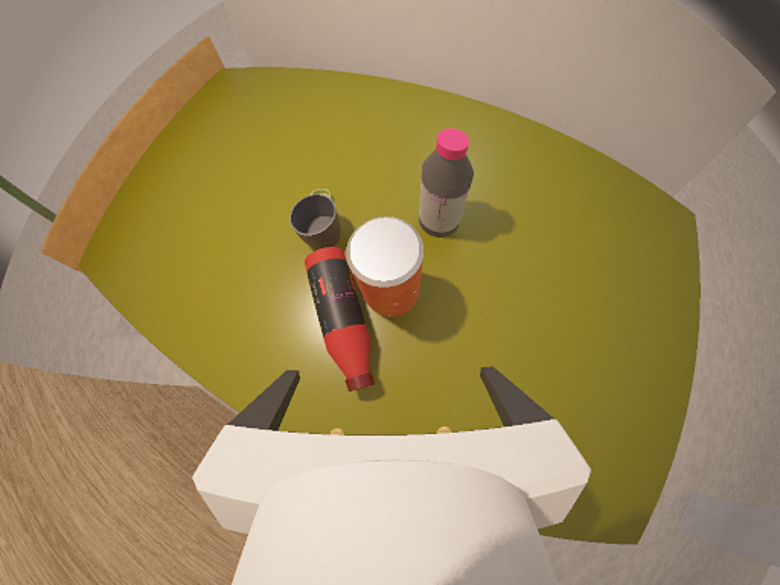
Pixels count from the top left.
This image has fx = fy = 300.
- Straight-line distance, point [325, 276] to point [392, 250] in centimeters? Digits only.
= 10.5
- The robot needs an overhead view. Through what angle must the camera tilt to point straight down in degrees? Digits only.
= 17
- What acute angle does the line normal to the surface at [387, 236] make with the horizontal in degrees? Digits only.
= 90
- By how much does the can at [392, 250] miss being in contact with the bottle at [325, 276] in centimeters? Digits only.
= 0.7
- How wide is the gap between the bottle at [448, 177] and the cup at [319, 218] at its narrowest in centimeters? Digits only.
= 10.0
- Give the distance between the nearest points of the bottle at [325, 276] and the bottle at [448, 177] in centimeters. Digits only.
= 10.5
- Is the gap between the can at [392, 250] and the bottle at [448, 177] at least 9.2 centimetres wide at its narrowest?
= No
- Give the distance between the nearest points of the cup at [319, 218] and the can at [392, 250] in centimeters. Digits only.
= 6.0
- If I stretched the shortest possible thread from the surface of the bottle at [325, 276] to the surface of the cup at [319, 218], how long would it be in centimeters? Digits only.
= 1.8
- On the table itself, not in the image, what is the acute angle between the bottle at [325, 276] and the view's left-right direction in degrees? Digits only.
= 72
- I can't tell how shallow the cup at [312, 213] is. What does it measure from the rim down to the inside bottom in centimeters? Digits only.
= 4.6
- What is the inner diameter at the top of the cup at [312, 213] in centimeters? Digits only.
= 5.4
